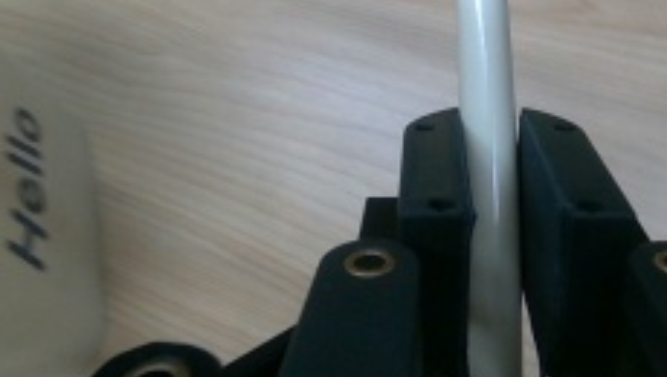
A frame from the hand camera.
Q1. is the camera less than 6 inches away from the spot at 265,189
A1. No.

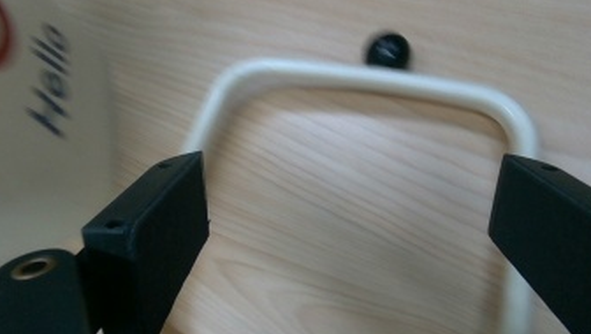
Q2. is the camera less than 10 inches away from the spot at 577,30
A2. Yes.

